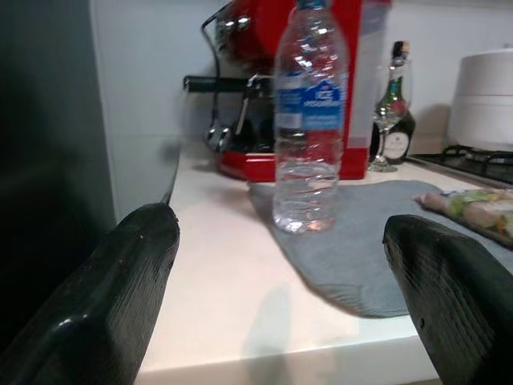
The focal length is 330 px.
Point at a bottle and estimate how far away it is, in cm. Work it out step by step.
Pixel: (310, 66)
Endpoints: (275, 115), (343, 117)
Apparent size = √((343 − 275)² + (117 − 115)²) = 68 px
Physical size ≈ 5.8 cm
Depth = focal length × physical size / apparent size = 330 × 5.8 / 68 = 28.1 cm
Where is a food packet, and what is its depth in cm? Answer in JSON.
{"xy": [483, 210], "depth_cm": 30.4}
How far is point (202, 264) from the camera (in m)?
0.250
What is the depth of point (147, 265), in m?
0.073
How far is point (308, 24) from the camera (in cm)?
25.9
